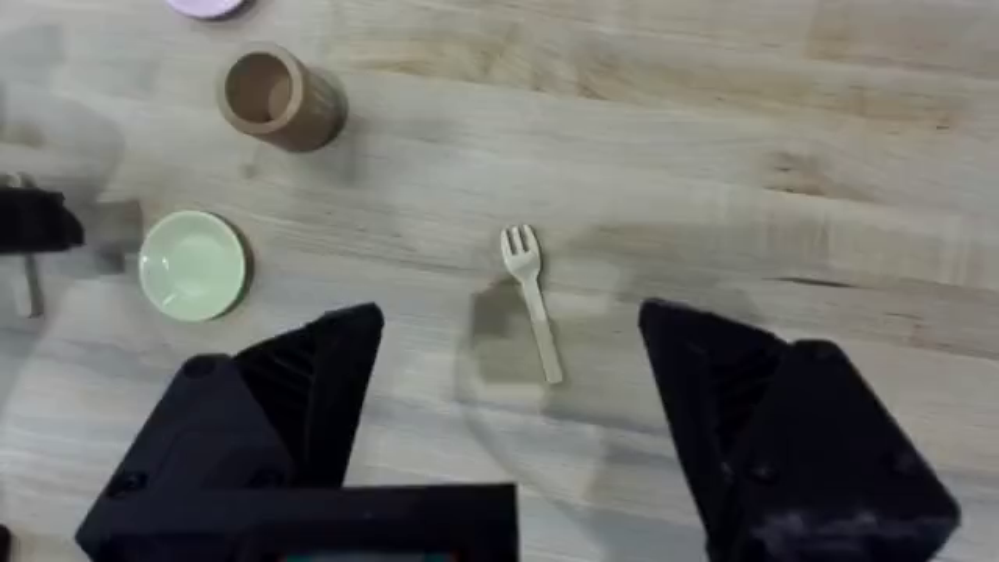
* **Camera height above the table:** 15.8in
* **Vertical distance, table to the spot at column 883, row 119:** 0.0in
